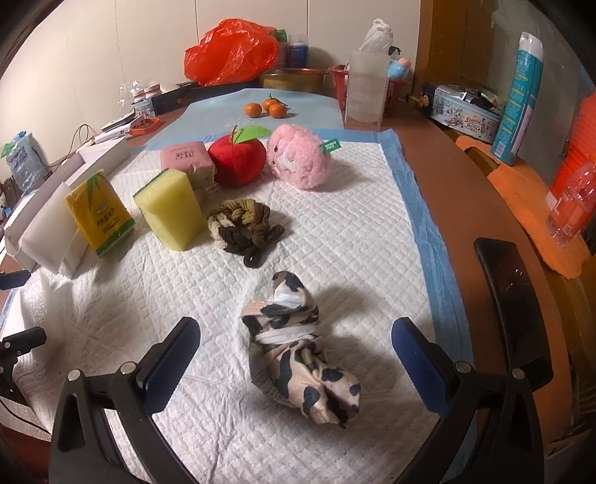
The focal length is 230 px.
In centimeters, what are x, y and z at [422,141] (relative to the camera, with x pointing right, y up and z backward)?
(23.2, 20.2, -34.0)

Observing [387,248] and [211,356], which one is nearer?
[211,356]

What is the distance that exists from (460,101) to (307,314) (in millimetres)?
600

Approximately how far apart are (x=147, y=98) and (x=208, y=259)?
64.2 cm

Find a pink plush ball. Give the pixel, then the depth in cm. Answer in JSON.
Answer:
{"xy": [298, 158], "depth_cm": 20.6}

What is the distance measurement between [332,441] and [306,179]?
8.58 inches

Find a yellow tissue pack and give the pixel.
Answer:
(98, 214)

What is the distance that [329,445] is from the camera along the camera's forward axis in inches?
3.80

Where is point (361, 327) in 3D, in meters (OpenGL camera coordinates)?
(0.044, -0.051, -0.144)

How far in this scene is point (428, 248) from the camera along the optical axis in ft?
0.594

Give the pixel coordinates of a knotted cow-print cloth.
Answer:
[298, 350]

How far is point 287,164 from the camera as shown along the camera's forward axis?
21.7cm

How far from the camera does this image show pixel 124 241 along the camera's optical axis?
0.196 m

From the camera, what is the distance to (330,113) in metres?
0.411

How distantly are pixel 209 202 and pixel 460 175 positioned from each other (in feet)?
1.162

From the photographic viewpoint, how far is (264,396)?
0.118 m

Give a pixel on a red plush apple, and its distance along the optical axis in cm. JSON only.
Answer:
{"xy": [237, 160], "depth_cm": 20.8}

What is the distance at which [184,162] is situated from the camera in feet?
0.602

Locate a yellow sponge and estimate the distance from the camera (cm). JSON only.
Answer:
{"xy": [171, 209], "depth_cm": 15.1}

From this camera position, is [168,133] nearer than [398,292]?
No

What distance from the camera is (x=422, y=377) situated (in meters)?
0.070
